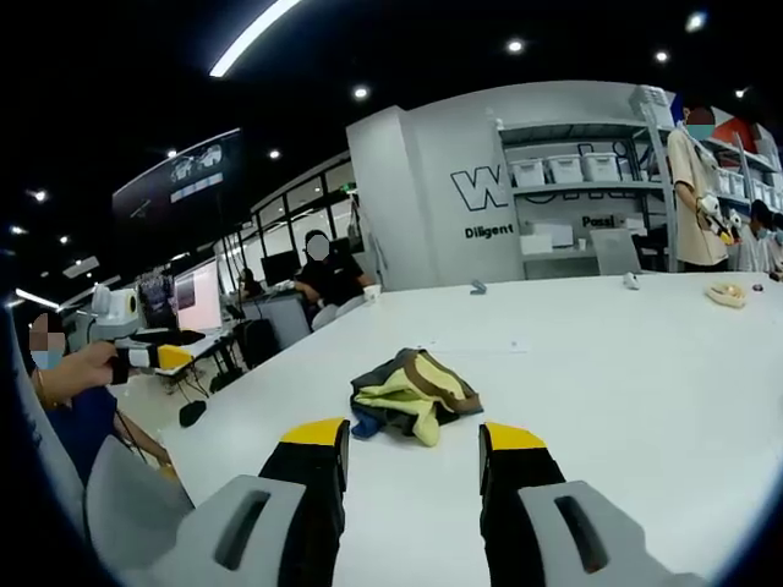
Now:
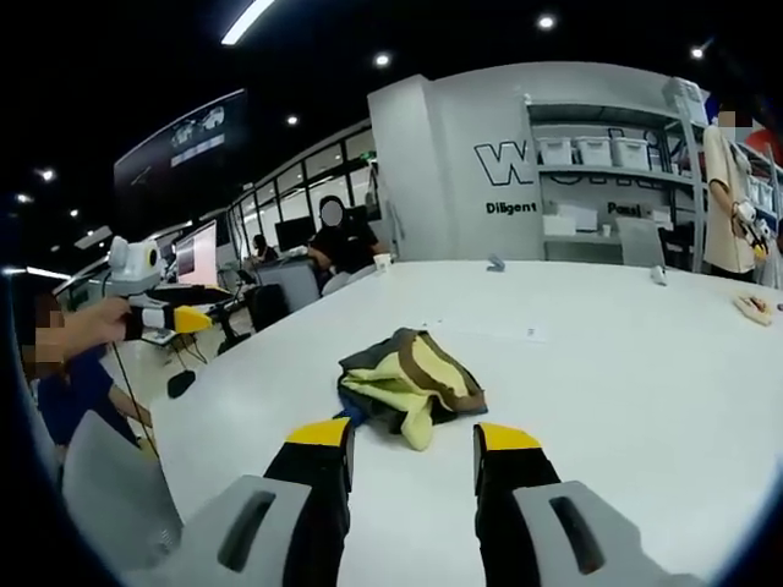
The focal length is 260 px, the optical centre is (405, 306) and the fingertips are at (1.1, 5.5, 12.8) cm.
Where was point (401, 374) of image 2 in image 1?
[409, 385]
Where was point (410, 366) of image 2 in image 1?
[416, 378]
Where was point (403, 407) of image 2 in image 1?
[414, 411]
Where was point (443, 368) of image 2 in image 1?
[443, 377]
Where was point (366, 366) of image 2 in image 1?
[375, 383]
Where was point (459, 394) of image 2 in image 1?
[458, 397]
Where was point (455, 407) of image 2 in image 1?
[456, 409]
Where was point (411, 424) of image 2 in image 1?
[422, 425]
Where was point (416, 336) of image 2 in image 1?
[417, 354]
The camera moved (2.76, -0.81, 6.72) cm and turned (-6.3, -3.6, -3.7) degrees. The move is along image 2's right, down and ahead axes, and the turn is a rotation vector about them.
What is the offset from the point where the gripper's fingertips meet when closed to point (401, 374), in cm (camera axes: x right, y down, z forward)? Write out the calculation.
Match in image 1: (409, 385)
Lens distortion: small
Corrected for the turn = (409, 385) rotated by (6.3, 3.6, 3.7) degrees = (421, 355)
Disparity in x = 421 - 401 = 20 px
Pixels from centre = 421 - 405 = 16 px
Depth = (focal length · move right - pixels from centre · move ahead) / disparity = (260 · 2.76 - 16 · 6.72) / 20 = (717.6 - 107.52) / 20 = 610.08 / 20 = 30.5 cm
Right of the camera ≈ -0.5 cm
Down from the camera ≈ 8.3 cm
From the fingertips = (right, down, depth) - fingertips = (-0.5, 8.3, 30.5) - (1.1, 5.5, 12.8) = (-1.6, 2.8, 17.7) cm
If I closed now, would that point be between the fingertips? no
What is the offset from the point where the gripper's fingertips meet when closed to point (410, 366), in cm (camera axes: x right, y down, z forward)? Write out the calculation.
Match in image 1: (416, 378)
Lens distortion: small
Corrected for the turn = (416, 378) rotated by (6.3, 3.6, 3.7) degrees = (428, 349)
Disparity in x = 428 - 410 = 18 px
Pixels from centre = 428 - 405 = 23 px
Depth = (focal length · move right - pixels from centre · move ahead) / disparity = (260 · 2.76 - 23 · 6.72) / 18 = (717.6 - 154.56) / 18 = 563.04 / 18 = 31.3 cm
Right of the camera ≈ 0.6 cm
Down from the camera ≈ 7.4 cm
From the fingertips = (right, down, depth) - fingertips = (0.6, 7.4, 31.3) - (1.1, 5.5, 12.8) = (-0.5, 1.9, 18.5) cm
If I closed now, would that point be between the fingertips? no
